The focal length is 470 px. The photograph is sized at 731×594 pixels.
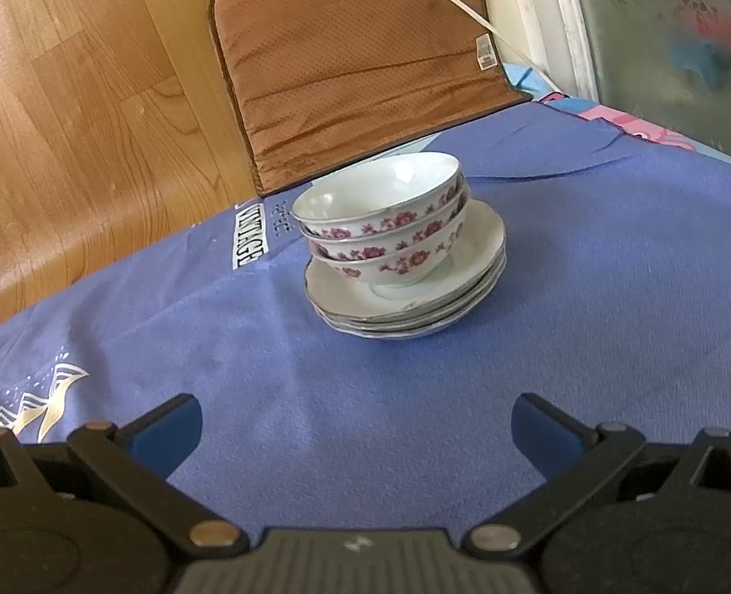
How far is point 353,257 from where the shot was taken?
0.747ft

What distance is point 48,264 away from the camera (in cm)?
59.1

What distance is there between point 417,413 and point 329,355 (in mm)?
68

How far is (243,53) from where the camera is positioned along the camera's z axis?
53.1 centimetres

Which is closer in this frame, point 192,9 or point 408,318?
point 408,318

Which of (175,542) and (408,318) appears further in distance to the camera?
(408,318)

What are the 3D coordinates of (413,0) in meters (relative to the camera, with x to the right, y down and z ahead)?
(0.066, -0.391, 0.541)

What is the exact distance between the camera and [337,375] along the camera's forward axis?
0.245m

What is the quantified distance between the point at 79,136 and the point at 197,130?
170mm

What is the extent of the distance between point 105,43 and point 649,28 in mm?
690

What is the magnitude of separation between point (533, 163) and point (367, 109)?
11.76 inches

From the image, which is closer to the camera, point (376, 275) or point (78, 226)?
point (376, 275)

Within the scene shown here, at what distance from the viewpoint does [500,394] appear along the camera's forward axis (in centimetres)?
20.8

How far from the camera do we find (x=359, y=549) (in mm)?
55

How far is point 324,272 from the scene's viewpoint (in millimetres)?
269

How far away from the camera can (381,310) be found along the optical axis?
23.6 centimetres

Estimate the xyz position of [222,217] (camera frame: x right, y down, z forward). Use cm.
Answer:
(-16.9, -9.4, 54.3)

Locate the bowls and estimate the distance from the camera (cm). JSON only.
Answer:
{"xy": [387, 224], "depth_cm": 21.3}
